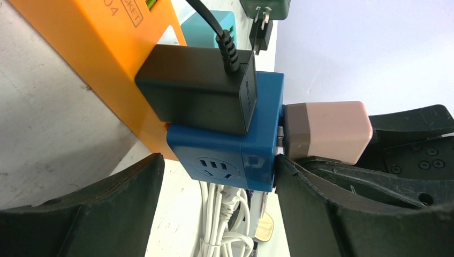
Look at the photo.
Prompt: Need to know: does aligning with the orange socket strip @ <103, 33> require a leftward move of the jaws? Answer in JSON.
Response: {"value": true}

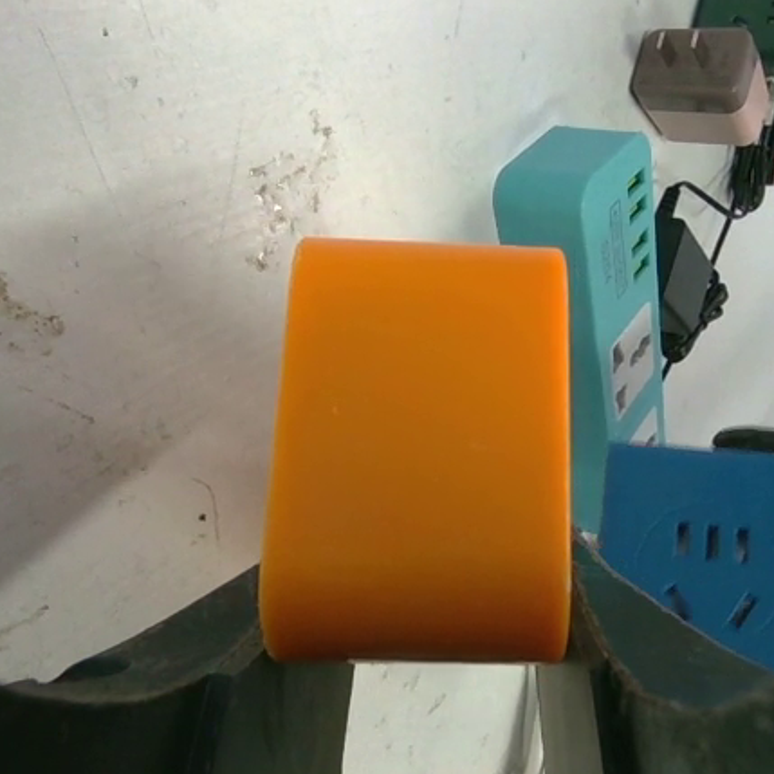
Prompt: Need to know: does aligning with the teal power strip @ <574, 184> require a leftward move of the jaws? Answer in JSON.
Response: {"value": false}

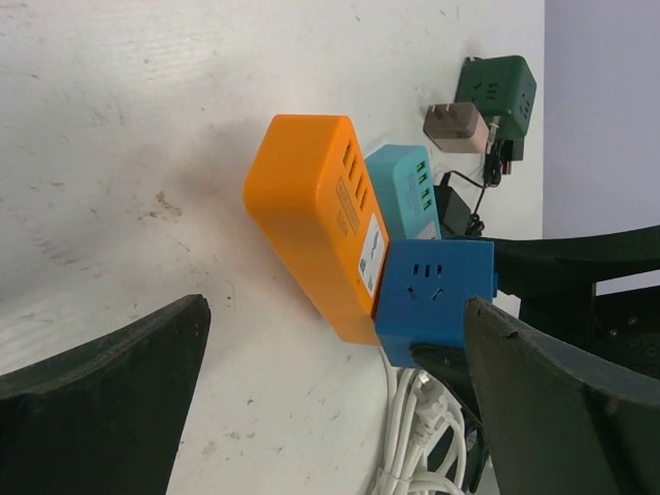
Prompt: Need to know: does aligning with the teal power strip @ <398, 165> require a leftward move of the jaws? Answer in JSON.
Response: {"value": false}

